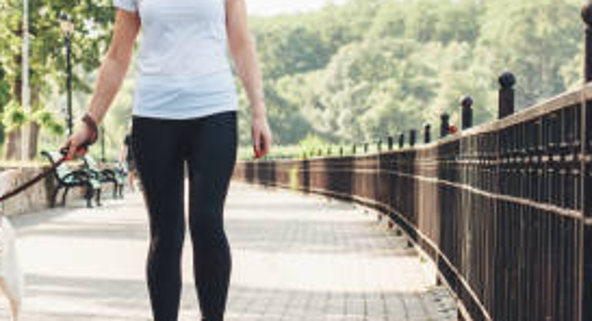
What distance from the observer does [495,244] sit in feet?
20.8

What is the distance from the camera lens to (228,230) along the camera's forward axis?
784 inches

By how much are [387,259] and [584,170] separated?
1004cm

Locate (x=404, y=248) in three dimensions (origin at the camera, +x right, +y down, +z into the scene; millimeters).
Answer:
(1262, 1024, 15695)

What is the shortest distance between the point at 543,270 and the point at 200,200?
5.41 ft

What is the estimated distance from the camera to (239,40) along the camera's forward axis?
19.7ft

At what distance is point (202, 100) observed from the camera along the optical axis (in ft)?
18.8

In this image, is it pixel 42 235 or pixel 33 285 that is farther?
pixel 42 235

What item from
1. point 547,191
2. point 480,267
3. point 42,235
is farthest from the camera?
point 42,235

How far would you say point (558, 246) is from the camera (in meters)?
4.44

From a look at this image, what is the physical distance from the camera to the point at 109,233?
1872 cm

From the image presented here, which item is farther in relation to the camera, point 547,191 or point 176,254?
point 176,254

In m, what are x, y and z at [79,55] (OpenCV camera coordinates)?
(-8.25, -4.00, 50.77)

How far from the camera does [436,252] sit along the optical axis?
10381 millimetres

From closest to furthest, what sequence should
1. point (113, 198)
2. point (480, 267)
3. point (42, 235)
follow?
point (480, 267) → point (42, 235) → point (113, 198)

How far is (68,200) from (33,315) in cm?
2410

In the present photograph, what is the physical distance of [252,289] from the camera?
10788 millimetres

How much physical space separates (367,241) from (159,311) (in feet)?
36.6

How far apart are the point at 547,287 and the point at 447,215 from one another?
4.70 meters

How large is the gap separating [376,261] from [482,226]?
6772 millimetres

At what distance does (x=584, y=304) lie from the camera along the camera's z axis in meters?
3.87

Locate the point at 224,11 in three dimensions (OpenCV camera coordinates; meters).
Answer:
(-0.31, -0.65, 5.88)

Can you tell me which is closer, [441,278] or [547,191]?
[547,191]
